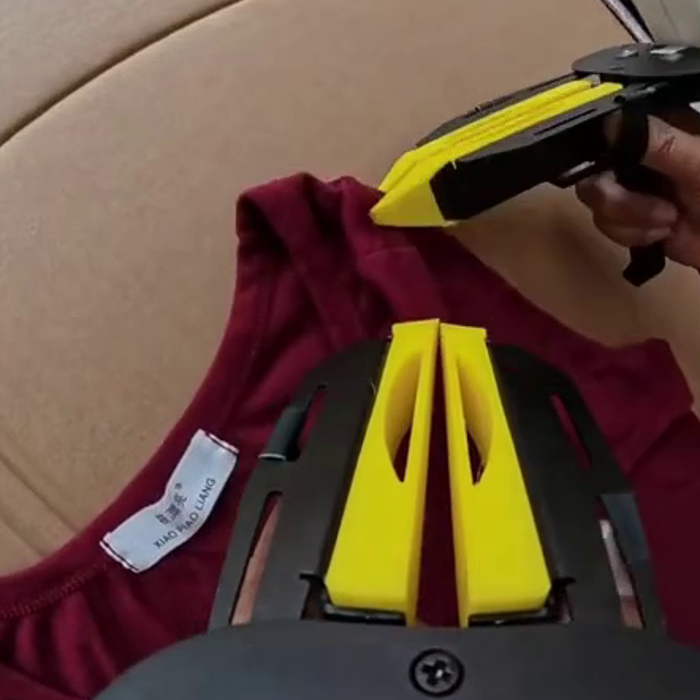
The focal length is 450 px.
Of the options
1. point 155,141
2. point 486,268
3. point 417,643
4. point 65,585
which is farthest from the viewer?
point 486,268

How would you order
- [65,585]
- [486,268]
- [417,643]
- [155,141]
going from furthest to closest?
1. [486,268]
2. [155,141]
3. [65,585]
4. [417,643]

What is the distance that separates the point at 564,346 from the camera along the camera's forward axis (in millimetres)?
266

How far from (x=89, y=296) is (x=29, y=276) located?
3.3 cm

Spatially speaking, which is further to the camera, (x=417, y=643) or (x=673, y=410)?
(x=673, y=410)

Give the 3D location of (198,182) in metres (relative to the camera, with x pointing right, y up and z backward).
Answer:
(-0.079, 0.084, -0.215)

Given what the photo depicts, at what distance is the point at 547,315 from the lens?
265mm

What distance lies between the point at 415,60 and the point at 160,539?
33.0 centimetres

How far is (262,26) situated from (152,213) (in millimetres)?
146

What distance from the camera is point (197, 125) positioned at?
21.8cm

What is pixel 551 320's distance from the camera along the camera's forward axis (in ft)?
0.874

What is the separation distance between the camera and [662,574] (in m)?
0.290

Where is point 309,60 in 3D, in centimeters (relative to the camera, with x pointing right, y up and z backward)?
(-3.1, 18.0, -24.7)

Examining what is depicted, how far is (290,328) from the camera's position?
217 mm

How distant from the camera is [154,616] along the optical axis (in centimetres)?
17.5

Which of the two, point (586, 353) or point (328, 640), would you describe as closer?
point (328, 640)

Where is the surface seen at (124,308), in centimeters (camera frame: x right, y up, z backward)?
(-10.5, 1.8, -19.5)

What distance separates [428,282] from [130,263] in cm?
15.0

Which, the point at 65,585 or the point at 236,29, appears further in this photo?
the point at 236,29

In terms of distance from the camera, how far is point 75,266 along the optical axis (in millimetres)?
189

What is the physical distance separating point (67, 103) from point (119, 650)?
0.268 metres

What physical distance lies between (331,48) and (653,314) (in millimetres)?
336

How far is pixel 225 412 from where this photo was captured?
20.0 centimetres
